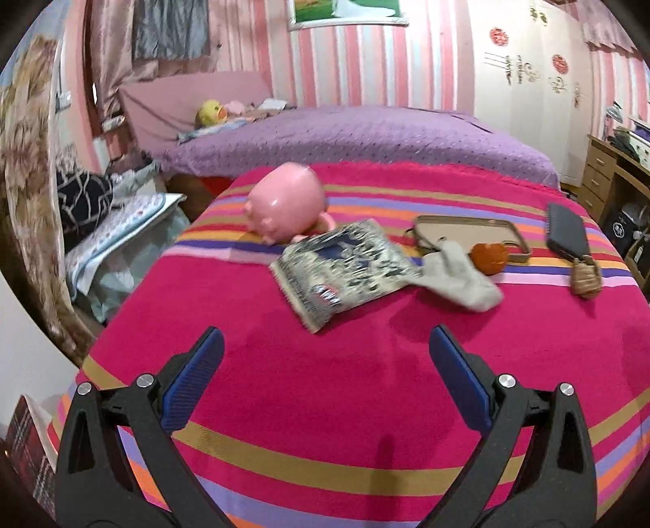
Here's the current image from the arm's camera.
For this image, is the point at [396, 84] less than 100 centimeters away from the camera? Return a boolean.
false

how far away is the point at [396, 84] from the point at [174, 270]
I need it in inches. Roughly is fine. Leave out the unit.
114

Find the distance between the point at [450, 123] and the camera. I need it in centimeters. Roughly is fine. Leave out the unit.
119

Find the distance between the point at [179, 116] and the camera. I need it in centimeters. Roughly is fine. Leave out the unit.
134

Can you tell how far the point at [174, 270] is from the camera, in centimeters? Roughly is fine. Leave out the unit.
25

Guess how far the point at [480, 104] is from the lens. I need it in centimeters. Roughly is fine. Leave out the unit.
162

